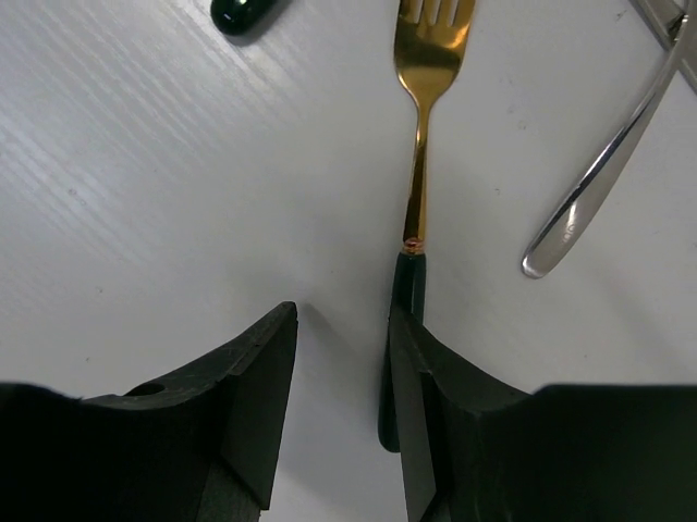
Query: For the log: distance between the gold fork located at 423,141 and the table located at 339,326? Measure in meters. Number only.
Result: 0.074
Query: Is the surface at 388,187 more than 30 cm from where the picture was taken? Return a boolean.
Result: false
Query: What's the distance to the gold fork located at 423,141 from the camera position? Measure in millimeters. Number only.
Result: 147
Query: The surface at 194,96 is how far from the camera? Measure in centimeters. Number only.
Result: 13.7
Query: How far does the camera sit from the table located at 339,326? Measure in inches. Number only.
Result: 6.4
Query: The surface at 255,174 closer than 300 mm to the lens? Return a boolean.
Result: true
